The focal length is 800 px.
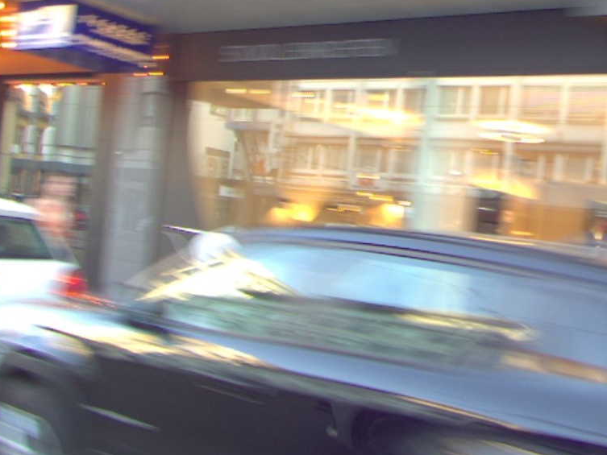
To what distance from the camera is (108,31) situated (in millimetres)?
9403

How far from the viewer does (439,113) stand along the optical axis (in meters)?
7.64

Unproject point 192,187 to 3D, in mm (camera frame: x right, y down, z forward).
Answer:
(-1234, -439, 9838)

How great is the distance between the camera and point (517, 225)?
16.8 m

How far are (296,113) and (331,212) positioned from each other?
65.0 inches

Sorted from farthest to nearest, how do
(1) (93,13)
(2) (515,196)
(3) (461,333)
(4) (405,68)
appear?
(2) (515,196) > (1) (93,13) > (4) (405,68) > (3) (461,333)

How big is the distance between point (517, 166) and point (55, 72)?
7482mm

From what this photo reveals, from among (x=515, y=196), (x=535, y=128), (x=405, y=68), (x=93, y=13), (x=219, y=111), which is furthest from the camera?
(x=515, y=196)

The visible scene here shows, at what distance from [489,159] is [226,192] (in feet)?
16.3

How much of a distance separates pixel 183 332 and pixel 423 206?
4.81 metres

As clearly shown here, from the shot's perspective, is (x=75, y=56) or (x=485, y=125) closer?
(x=75, y=56)

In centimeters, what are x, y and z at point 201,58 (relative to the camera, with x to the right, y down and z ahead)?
(-111, -187, 984)

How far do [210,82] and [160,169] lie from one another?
1201mm

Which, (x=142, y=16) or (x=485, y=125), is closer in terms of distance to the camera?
(x=142, y=16)

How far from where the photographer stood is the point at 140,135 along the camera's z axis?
10.5 metres

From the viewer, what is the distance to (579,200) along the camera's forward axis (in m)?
17.4

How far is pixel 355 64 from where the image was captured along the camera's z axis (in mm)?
8132

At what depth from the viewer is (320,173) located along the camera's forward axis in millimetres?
12263

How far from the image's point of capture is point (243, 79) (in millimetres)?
9293

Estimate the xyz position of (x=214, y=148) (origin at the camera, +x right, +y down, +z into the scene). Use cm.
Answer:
(-109, -97, 1093)

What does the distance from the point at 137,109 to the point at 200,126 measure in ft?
2.42

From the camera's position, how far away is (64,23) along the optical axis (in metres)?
9.12

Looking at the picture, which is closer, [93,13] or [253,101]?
[93,13]
